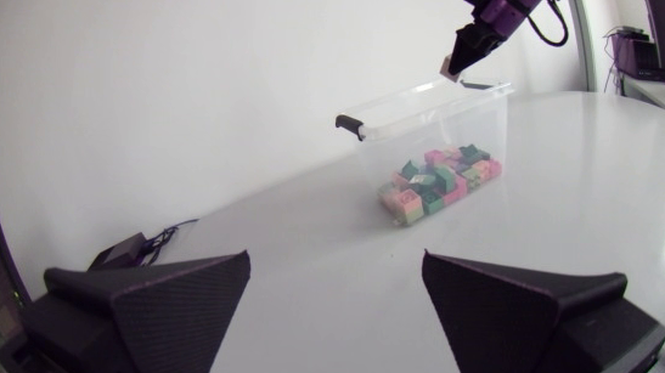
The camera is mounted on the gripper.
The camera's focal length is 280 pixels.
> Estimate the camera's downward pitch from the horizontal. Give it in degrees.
25
